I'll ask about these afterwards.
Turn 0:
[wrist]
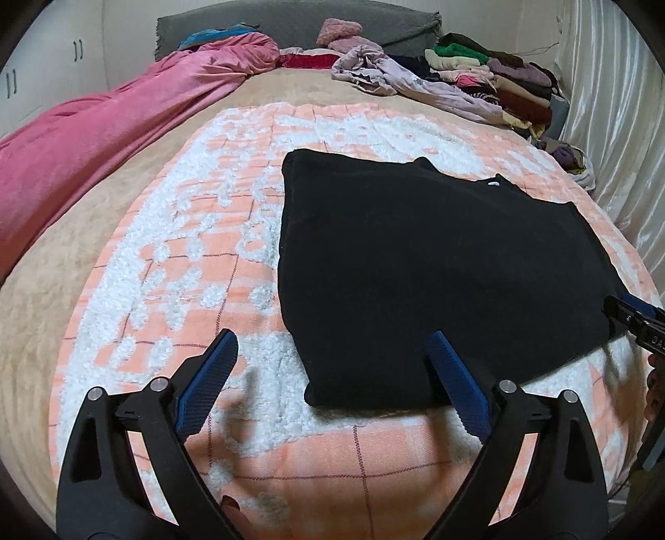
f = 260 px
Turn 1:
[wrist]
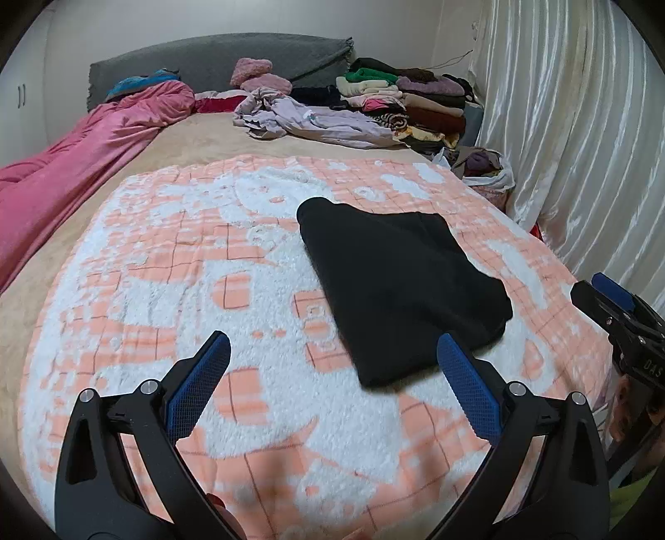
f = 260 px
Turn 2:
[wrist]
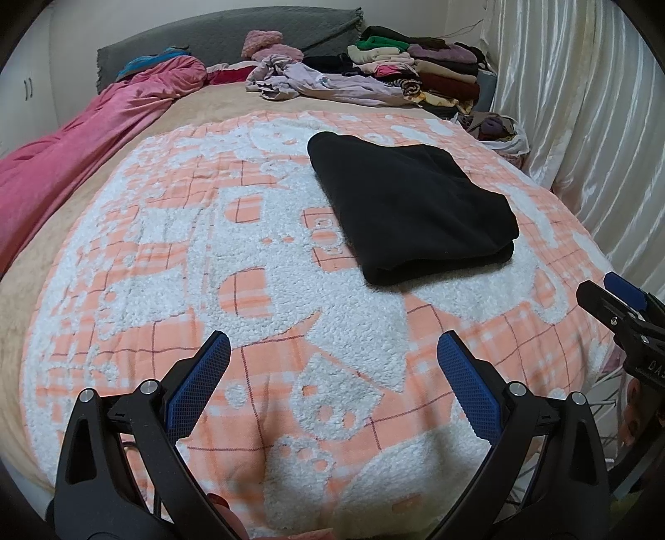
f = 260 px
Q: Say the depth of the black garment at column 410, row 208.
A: 22.6 centimetres
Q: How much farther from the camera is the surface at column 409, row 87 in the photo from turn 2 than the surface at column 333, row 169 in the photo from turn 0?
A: 108.7 centimetres
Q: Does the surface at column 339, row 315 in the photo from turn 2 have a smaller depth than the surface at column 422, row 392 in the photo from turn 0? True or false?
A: false
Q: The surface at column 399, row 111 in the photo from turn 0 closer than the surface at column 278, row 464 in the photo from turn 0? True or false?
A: false
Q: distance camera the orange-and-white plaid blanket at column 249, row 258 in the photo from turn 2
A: 23.5 centimetres
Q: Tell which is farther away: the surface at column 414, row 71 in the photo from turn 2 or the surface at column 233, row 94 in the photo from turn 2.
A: the surface at column 414, row 71 in the photo from turn 2
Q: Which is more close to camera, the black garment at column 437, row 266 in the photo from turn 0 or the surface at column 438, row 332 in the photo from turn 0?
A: the surface at column 438, row 332 in the photo from turn 0
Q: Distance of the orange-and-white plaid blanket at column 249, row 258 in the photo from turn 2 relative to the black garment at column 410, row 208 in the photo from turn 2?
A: 15.7 centimetres
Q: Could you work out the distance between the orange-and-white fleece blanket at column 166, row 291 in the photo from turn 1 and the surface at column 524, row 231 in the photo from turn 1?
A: 73.2 centimetres
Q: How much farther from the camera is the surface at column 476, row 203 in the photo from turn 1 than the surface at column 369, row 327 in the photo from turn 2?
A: 37.8 centimetres
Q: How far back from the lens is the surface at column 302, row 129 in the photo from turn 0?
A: 36.8 centimetres
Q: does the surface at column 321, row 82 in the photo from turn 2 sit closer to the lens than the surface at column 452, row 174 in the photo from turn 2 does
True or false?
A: false
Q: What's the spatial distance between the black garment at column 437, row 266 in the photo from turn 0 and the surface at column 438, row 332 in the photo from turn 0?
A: 6.1 centimetres
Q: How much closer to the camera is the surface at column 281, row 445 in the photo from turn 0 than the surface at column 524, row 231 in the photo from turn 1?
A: 40.4 centimetres
